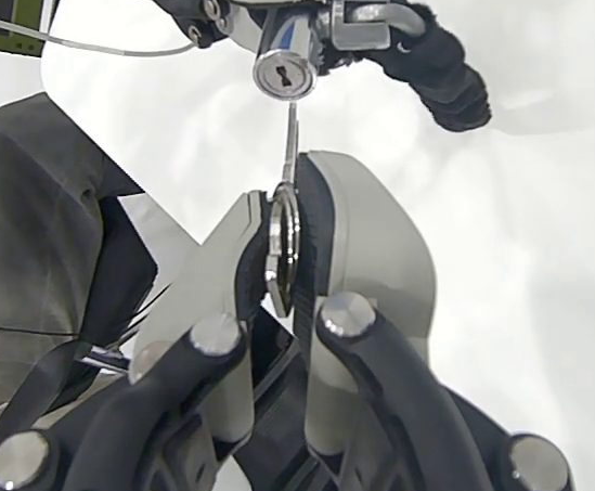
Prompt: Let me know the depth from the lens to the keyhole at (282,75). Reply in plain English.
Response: The depth of the keyhole at (282,75) is 14.7 cm.

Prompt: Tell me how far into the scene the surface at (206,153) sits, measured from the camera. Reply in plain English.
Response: The surface at (206,153) lies at roughly 54.6 cm from the camera.

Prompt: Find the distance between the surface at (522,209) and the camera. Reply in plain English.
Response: The z-distance from the camera to the surface at (522,209) is 39.8 cm.

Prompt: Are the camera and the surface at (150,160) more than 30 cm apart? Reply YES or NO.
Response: YES.

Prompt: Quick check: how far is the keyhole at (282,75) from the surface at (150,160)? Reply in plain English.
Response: The actual distance between the keyhole at (282,75) and the surface at (150,160) is close to 47.4 cm.

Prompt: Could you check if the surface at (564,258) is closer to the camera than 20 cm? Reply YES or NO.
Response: NO.

